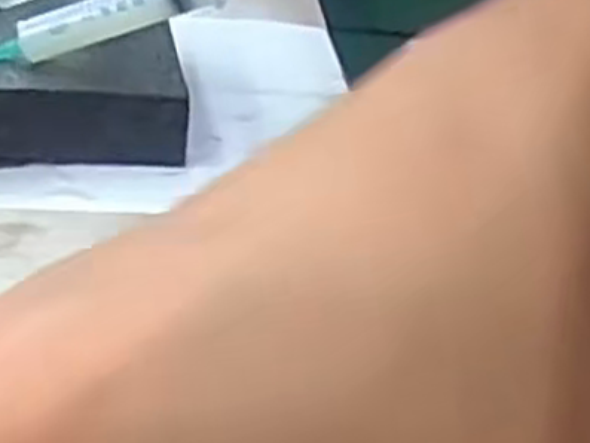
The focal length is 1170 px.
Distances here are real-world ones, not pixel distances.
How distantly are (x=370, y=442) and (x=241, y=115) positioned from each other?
1.193 ft

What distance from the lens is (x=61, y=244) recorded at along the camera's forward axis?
0.410 meters

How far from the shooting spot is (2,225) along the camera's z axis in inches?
16.25

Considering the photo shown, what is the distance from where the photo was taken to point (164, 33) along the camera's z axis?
1.462ft

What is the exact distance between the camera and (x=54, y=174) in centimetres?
44.2

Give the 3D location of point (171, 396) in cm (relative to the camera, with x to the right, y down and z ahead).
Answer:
(-1.3, 1.9, 12.7)

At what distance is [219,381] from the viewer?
129mm

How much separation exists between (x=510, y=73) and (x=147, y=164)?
0.966ft

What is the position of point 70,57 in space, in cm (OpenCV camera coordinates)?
(-8.6, -6.3, 44.3)

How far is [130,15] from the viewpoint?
43.1 cm

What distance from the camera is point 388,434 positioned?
136mm

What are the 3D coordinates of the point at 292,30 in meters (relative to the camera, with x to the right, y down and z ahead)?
(-0.001, -0.091, 0.552)

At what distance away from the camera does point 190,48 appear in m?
0.505

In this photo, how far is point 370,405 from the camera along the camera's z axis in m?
0.136
